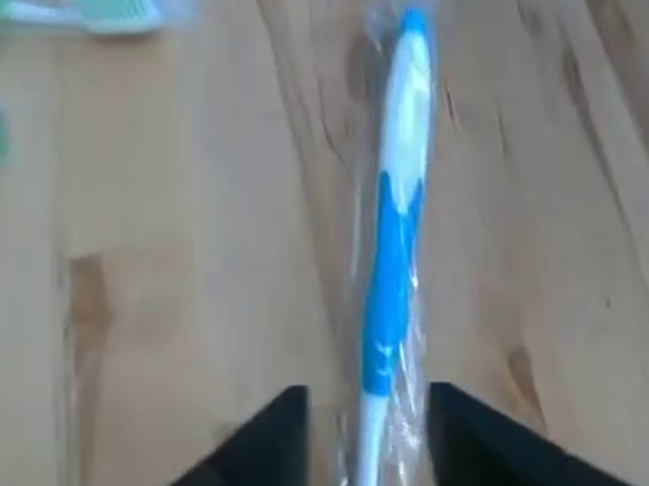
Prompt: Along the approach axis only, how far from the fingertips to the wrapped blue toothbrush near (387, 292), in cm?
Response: 4.5 centimeters

